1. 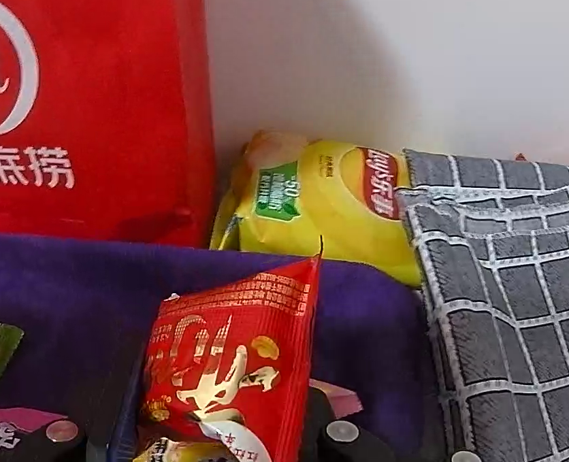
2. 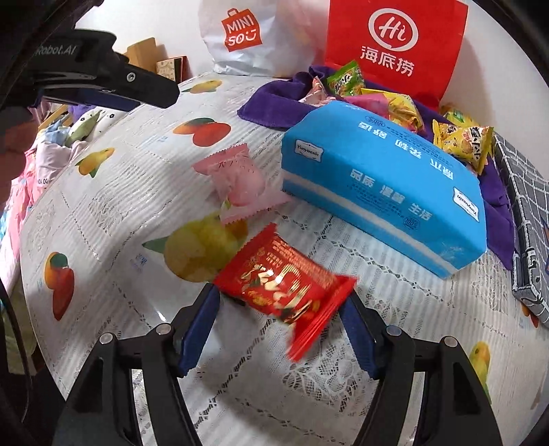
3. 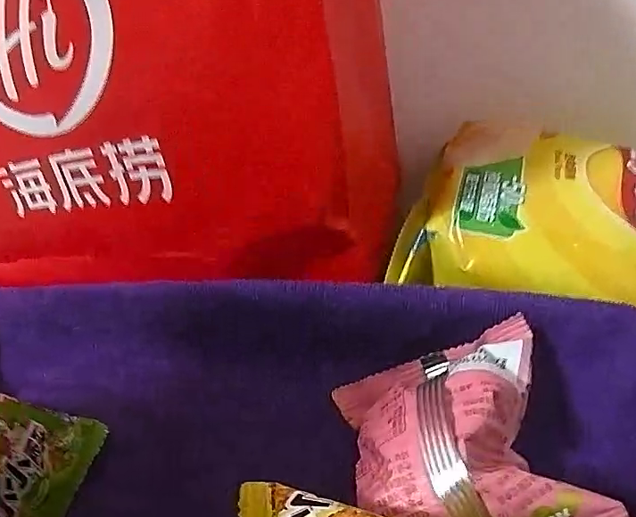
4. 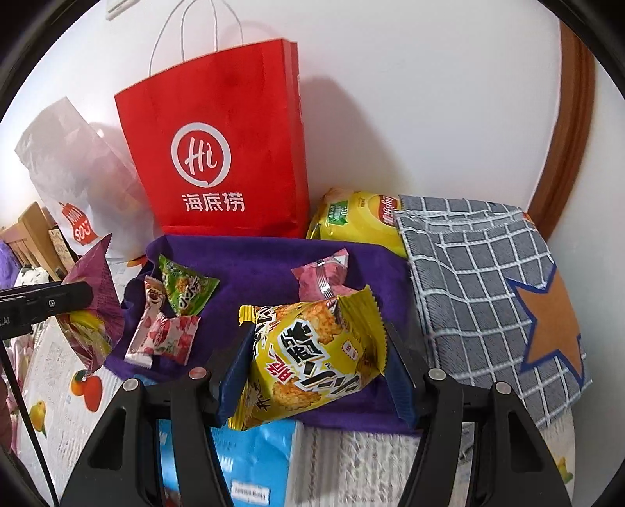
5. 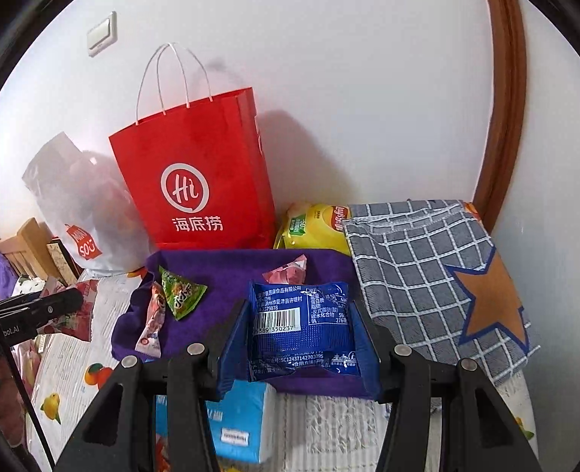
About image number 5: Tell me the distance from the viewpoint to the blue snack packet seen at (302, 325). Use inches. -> Around 3.8 inches.
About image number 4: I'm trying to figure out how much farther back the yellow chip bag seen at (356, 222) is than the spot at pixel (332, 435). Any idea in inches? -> Around 5.4 inches.
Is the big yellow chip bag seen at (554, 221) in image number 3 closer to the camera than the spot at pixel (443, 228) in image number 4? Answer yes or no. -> Yes.
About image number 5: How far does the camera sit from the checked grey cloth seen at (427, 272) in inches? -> Around 12.1 inches.
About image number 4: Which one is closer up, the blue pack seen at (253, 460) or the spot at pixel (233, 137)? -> The blue pack seen at (253, 460).
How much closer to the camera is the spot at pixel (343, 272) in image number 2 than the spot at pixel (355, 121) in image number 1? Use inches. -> 7.4 inches.
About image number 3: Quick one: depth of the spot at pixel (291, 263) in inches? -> Around 8.3 inches.
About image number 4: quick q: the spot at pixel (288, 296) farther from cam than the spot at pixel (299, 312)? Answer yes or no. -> Yes.
